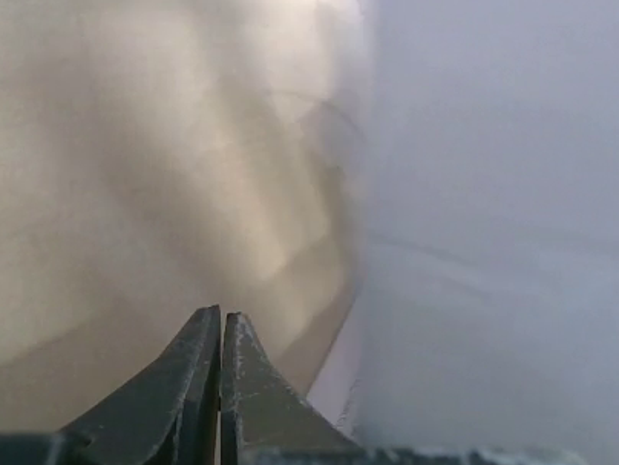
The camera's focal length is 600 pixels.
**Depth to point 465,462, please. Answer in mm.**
approximately 34 millimetres

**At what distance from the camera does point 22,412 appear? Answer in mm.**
approximately 140 millimetres

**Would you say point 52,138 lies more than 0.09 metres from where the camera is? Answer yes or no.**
yes

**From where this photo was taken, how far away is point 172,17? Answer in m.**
approximately 0.238 metres

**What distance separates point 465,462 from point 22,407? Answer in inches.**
approximately 5.3 inches

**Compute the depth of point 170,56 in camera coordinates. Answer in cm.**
approximately 23.1 centimetres

